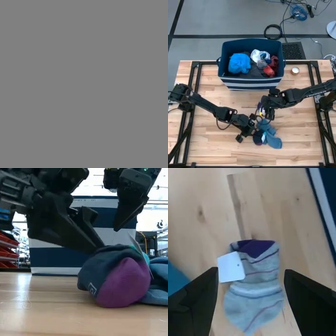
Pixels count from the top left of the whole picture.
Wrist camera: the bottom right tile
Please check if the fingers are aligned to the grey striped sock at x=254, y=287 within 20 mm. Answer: Nope.
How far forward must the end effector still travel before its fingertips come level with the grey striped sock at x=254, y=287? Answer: Along the gripper's pointing direction, the grey striped sock at x=254, y=287 lies ahead of the fingertips by 2.9 in.
